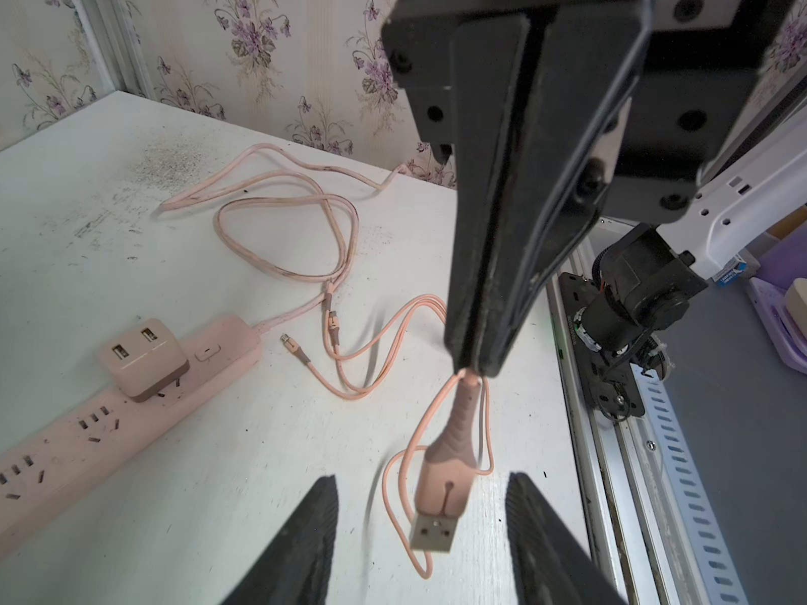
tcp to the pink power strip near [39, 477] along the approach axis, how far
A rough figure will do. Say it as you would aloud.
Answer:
Eighty-two millimetres.
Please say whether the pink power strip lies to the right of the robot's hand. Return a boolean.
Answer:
False
